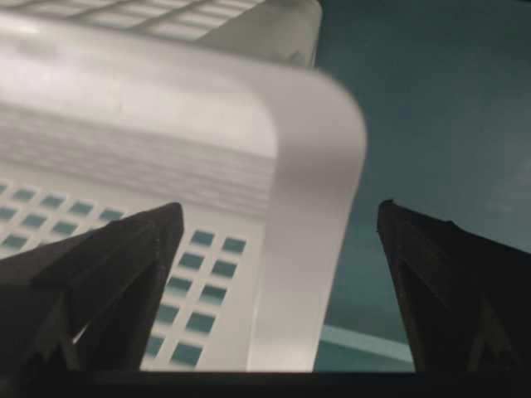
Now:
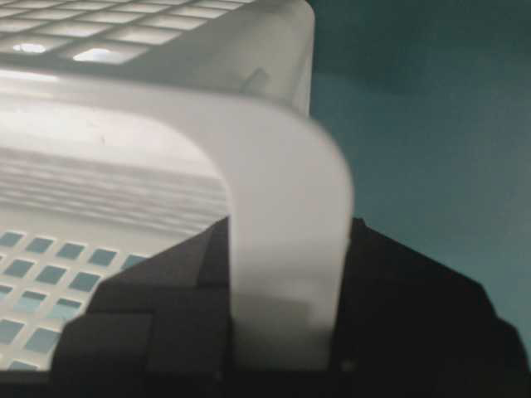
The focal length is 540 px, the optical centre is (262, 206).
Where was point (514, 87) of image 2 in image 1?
[487, 78]
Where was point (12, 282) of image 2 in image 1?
[27, 234]
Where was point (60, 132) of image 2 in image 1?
[79, 98]
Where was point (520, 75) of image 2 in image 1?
[492, 68]
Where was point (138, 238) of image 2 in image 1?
[145, 199]
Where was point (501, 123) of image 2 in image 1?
[474, 109]
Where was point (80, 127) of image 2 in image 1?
[99, 94]
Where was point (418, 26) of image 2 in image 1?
[408, 21]
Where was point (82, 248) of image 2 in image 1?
[94, 206]
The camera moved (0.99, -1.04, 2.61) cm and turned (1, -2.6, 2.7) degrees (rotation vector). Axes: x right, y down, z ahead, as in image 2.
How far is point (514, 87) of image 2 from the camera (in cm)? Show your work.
In image 1: (487, 78)
Lens distortion: small
Without the rotation = (487, 78) rotated by (-1, 2.6, -2.7) degrees = (509, 74)
Disparity in y = 74 − 87 = -13 px
Pixels from centre = 74 − 206 = -132 px
Depth = (focal length × move down − pixels from centre × move ahead) / disparity = (540 × (-1.04) − (-132) × 2.61) / (-13) = (-561.6 − (-344.52)) / (-13) = -217.08 / (-13) = 16.7 cm
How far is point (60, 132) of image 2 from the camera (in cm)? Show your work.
In image 1: (79, 98)
Lens distortion: small
Without the rotation = (79, 98) rotated by (-1, 2.6, -2.7) degrees = (102, 117)
Disparity in x = 102 − 60 = 42 px
Pixels from centre = 102 − 262 = -160 px
Depth = (focal length × move right − pixels from centre × move ahead) / disparity = (540 × 0.99 − (-160) × 2.61) / 42 = (534.6 − (-417.6)) / 42 = 952.2 / 42 = 22.7 cm
